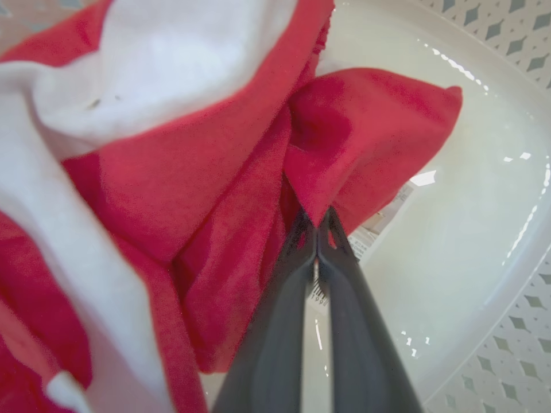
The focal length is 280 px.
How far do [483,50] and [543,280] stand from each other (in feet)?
0.34

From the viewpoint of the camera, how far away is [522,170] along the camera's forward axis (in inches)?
4.87

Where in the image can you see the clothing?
(170,190)

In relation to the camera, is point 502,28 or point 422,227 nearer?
point 502,28

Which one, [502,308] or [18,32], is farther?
[18,32]

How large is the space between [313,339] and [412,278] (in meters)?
0.06

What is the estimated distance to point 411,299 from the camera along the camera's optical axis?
0.14 m

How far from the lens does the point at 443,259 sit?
13.6cm

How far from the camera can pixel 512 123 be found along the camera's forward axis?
0.12 meters

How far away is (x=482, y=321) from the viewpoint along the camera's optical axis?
0.12 metres

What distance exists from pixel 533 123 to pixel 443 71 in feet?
0.16

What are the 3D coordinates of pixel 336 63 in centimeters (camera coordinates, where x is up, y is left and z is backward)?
(7.5, -3.2, -14.2)

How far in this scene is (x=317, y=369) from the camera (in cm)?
14.4

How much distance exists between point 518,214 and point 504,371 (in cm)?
7.1

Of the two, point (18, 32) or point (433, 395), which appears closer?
point (433, 395)

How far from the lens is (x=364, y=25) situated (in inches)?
5.36

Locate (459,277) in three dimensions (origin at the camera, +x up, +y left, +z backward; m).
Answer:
(-0.036, -0.092, -0.132)

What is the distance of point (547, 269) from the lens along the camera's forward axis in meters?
0.10
